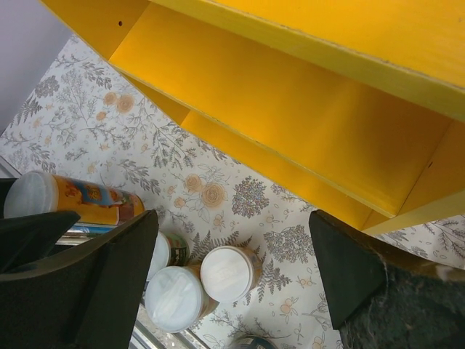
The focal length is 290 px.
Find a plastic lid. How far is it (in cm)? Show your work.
Position in the image: (173, 294)
Opposite edges: (173, 266), (173, 332)
Apparent size = 332 - 266 = 66 px
Actual size: about 7.5 cm
Depth = focal length * actual size / apparent size = 290 * 7.5 / 66 = 33.0 cm
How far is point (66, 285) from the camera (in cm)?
7.0
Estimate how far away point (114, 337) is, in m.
0.097
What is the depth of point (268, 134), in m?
0.241
